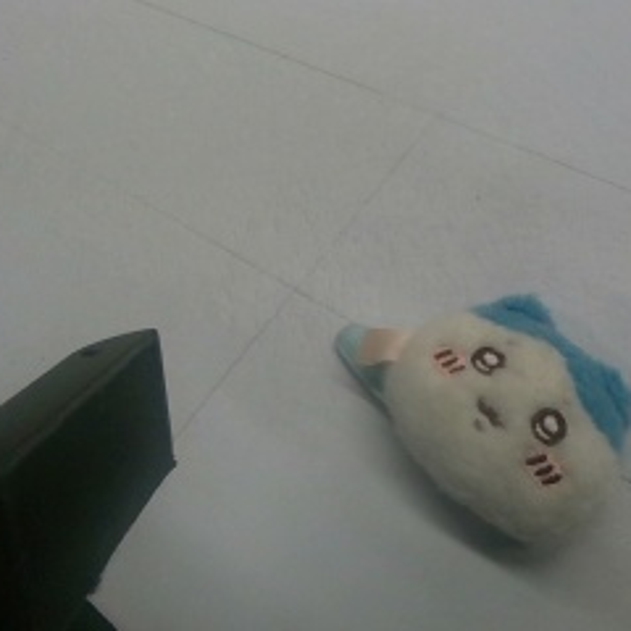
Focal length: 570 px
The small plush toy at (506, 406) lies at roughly 5.3 inches from the camera.
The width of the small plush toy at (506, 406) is 2.4 inches.
